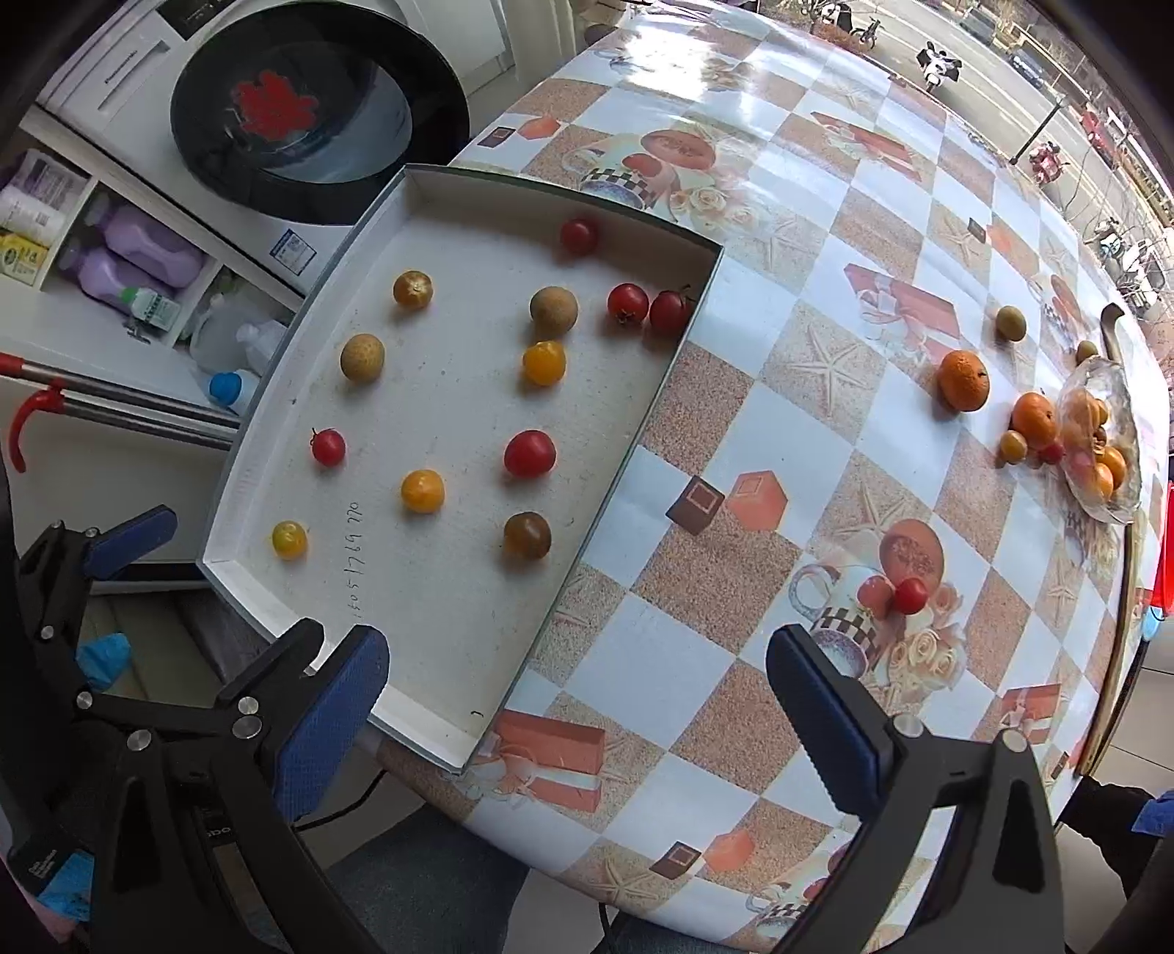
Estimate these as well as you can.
comparing the white tray at (462, 617) and the red tomato at (532, 452), the one that's actually smaller is the red tomato.
Measured along the camera's axes, the move that sends the white tray at (462, 617) to where the red tomato at (532, 452) is comes to 3.8 cm right, 8.2 cm up and 1.4 cm back.
